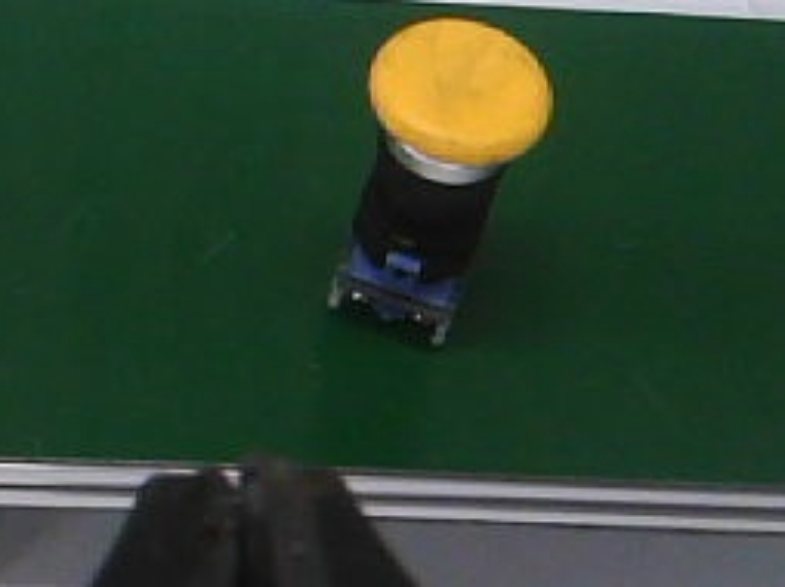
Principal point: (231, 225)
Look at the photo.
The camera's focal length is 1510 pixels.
- x, y, z in cm of the yellow button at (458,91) relative to the camera (x right, y up, z forward)?
= (4.6, 2.7, 30.8)
